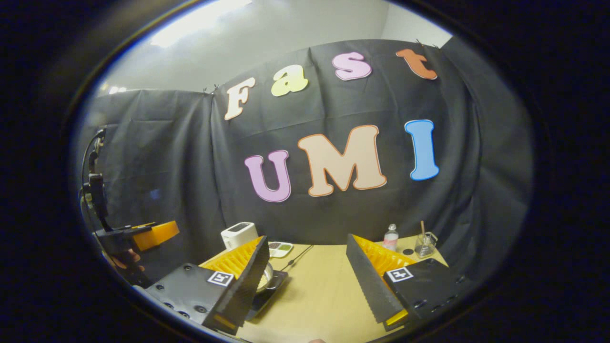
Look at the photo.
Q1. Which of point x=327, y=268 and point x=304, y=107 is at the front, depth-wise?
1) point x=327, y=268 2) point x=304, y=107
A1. 1) point x=327, y=268

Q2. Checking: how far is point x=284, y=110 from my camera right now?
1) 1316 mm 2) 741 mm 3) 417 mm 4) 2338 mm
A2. 2) 741 mm

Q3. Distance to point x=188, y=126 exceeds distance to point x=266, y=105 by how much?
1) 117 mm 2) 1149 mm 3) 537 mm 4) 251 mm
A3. 1) 117 mm

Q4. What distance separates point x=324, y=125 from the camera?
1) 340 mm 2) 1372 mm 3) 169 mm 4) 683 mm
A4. 4) 683 mm

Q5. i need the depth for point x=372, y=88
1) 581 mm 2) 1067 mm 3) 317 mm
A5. 1) 581 mm

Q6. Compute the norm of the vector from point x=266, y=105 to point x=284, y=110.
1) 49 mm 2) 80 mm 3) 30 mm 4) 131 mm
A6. 4) 131 mm

